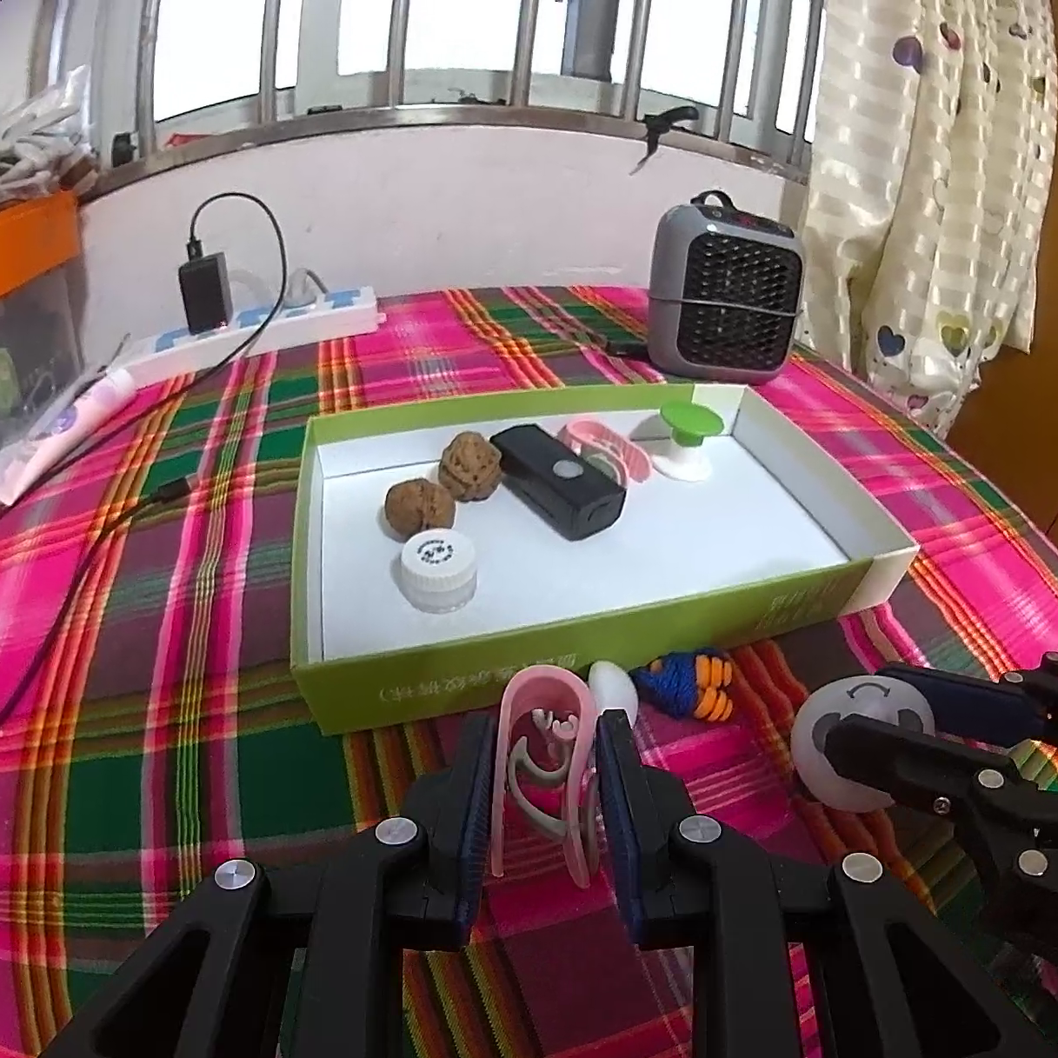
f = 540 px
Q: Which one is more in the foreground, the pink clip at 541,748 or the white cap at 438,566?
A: The pink clip.
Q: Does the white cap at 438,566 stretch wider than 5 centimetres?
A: No.
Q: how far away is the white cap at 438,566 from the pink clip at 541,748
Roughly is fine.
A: Around 8 centimetres.
